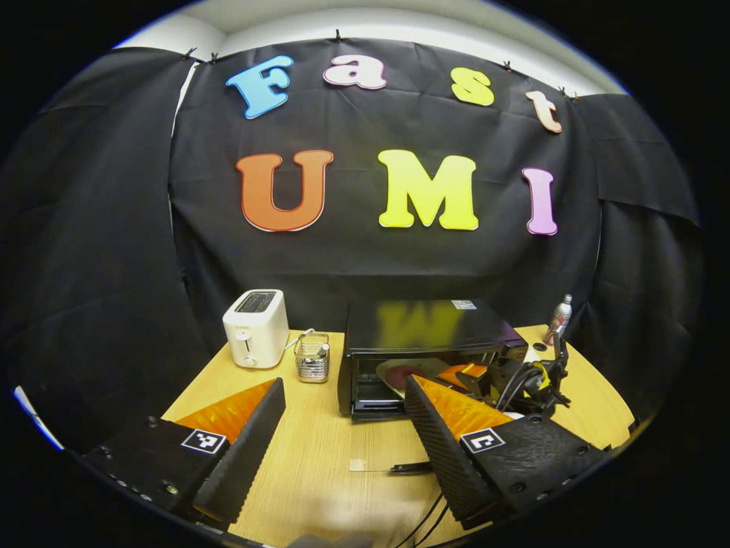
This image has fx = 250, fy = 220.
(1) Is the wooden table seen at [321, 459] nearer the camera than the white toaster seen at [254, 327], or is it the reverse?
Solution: wooden table
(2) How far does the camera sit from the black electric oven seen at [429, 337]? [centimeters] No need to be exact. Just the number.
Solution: 37
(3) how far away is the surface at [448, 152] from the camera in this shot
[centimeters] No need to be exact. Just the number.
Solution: 67
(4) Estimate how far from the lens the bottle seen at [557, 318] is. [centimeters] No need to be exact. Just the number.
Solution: 54
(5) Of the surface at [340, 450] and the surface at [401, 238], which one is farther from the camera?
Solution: surface at [401, 238]
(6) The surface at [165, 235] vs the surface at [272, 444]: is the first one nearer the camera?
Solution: No
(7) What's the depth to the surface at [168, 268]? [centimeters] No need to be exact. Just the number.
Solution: 58
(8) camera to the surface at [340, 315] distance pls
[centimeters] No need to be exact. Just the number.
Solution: 76
